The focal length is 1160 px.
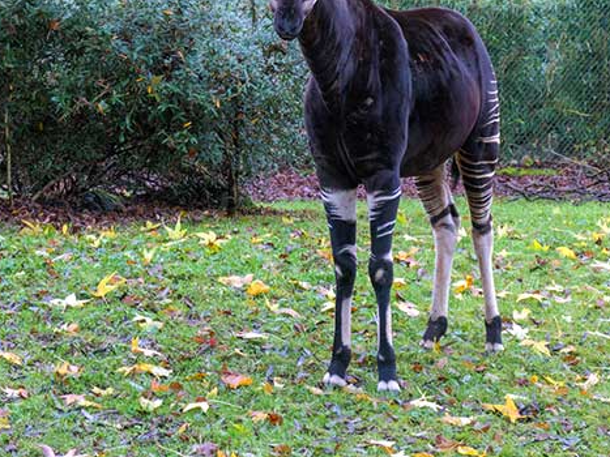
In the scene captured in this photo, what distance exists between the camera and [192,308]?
706 cm

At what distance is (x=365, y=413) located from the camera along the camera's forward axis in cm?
555

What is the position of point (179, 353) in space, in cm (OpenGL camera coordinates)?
(-67, -67, -628)

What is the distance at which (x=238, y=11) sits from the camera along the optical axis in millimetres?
10529

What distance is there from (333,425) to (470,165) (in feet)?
6.41

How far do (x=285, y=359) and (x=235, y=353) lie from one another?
0.90ft

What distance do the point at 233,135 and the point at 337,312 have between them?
4623 mm

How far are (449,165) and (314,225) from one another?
3.22 meters

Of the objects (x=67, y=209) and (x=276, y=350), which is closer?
(x=276, y=350)

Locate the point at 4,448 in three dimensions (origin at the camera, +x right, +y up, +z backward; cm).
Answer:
(-126, -92, -493)

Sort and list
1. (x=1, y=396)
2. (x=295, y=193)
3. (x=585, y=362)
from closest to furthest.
(x=1, y=396), (x=585, y=362), (x=295, y=193)

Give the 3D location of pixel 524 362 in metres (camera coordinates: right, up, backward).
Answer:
(1.22, -0.75, -6.46)

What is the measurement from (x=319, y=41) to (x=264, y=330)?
204cm

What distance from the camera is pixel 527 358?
653 centimetres

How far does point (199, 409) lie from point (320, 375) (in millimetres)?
805

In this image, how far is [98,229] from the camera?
9.57 meters

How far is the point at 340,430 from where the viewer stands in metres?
5.34

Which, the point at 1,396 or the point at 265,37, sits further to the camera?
the point at 265,37

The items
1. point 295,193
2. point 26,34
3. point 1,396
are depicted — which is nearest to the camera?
point 1,396

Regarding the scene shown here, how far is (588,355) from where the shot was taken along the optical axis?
660cm

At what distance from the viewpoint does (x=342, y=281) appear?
5837 mm

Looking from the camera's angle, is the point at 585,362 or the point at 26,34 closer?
the point at 585,362

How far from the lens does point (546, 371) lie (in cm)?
635
